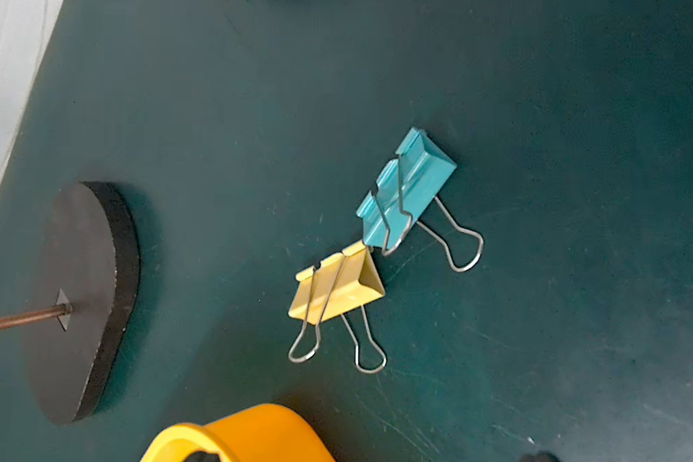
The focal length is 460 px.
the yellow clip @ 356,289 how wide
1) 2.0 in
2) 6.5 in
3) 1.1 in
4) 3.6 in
3) 1.1 in
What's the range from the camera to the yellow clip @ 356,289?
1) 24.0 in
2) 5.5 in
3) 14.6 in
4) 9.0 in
4) 9.0 in
